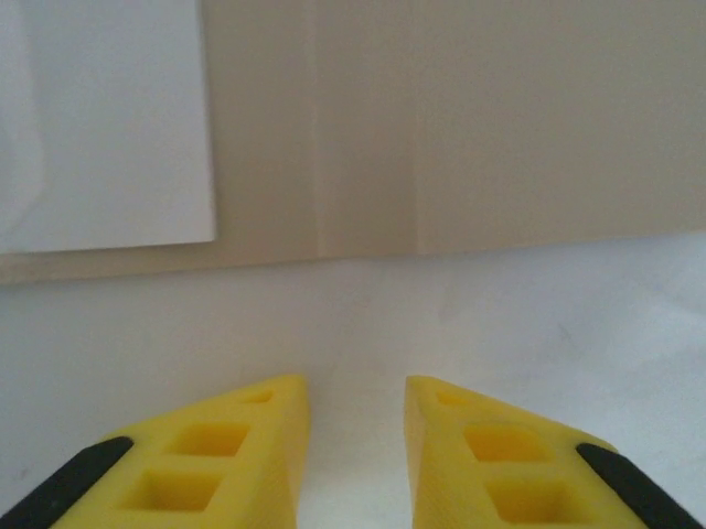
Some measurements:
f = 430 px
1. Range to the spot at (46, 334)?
approximately 7.6 cm
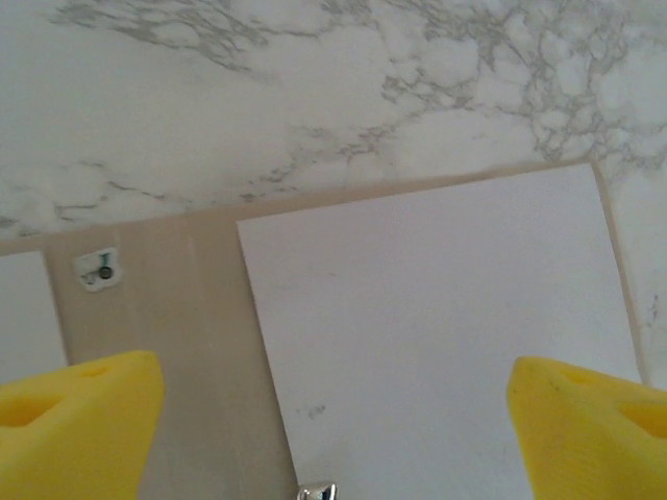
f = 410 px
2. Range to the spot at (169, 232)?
approximately 12.9 cm
